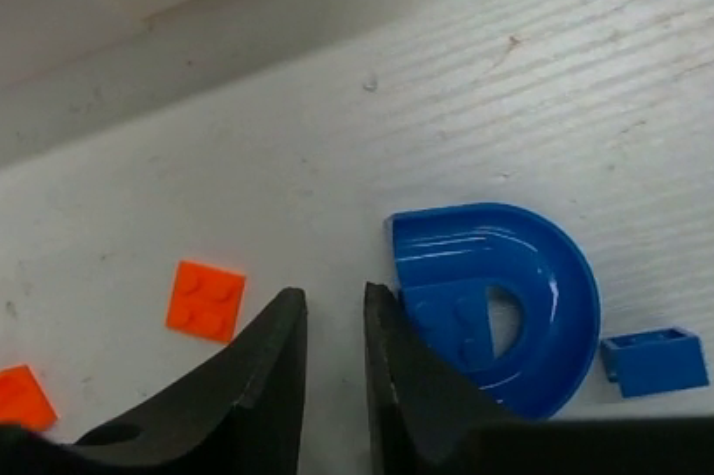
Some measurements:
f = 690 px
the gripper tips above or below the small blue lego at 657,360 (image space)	Above
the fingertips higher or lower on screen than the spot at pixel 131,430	Higher
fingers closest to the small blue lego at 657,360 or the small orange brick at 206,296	The small orange brick
